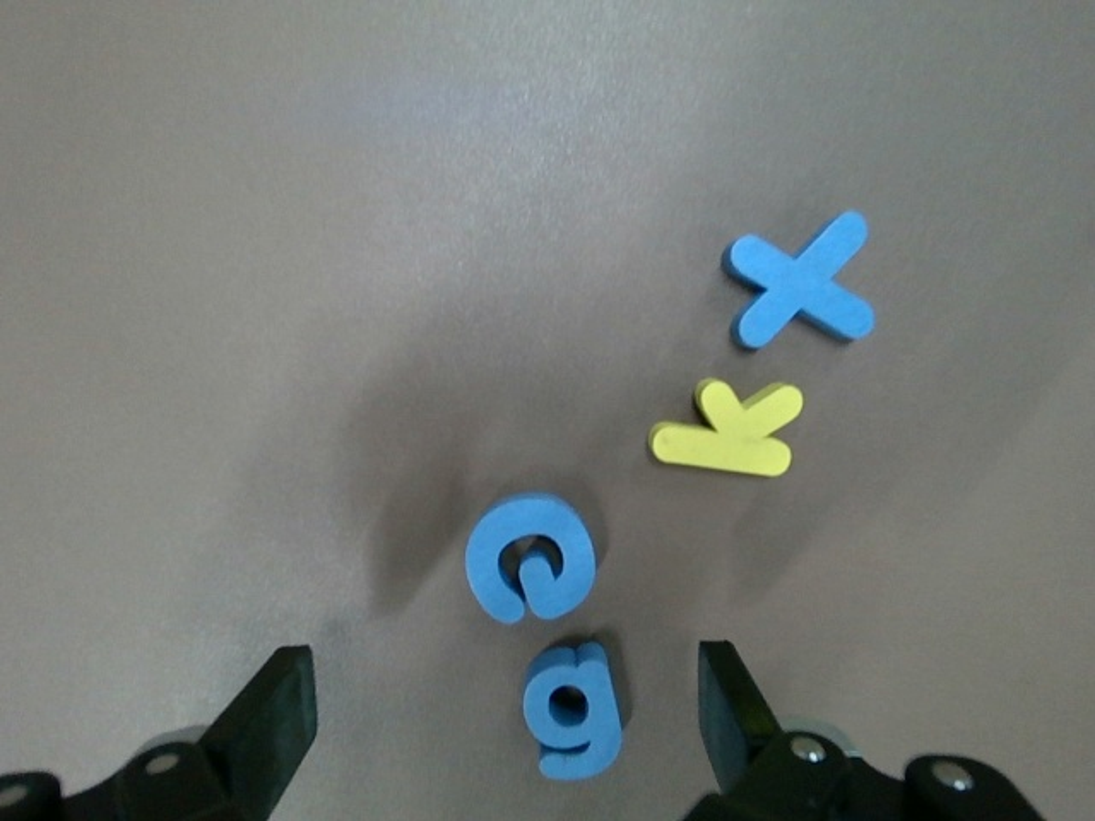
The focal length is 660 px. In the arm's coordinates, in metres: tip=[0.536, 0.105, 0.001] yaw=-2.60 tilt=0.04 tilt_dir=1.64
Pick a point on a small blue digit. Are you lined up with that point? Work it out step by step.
Small blue digit: at (579, 736)
Spot straight below the gripper: (509, 636)
Offset right in the picture ~ 0.018 m
Offset up in the picture ~ -0.024 m
Picture right, in the arm's axes = (cos(yaw), sin(yaw)) = (cos(-2.60), sin(-2.60)) = (-0.857, -0.516)
Picture up, in the arm's axes = (-sin(yaw), cos(yaw)) = (0.516, -0.857)
Move = offset right * picture right + offset up * picture up = 0.018 * (-0.857, -0.516) + (-0.024) * (0.516, -0.857) = (-0.028, 0.011) m
Goal = tip + move = (0.536, 0.105) + (-0.028, 0.011) = (0.508, 0.116) m
Length of the move = sqrt((-0.028)**2 + 0.011**2) = 0.030 m
Lined up (within 0.02 m)? 0.030 >= 0.02, so no
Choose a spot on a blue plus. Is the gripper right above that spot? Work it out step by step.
Blue plus: at (796, 283)
Spot straight below the gripper: (509, 636)
Offset right in the picture ~ 0.068 m
Offset up in the picture ~ 0.090 m
Picture right, in the arm's axes = (cos(yaw), sin(yaw)) = (cos(-2.60), sin(-2.60)) = (-0.857, -0.516)
Picture up, in the arm's axes = (-sin(yaw), cos(yaw)) = (0.516, -0.857)
Move = offset right * picture right + offset up * picture up = 0.068 * (-0.857, -0.516) + 0.090 * (0.516, -0.857) = (-0.012, -0.112) m
Goal = tip + move = (0.536, 0.105) + (-0.012, -0.112) = (0.524, -0.007) m
Length of the move = sqrt((-0.012)**2 + (-0.112)**2) = 0.113 m
Lined up (within 0.02 m)? 0.113 >= 0.02, so no
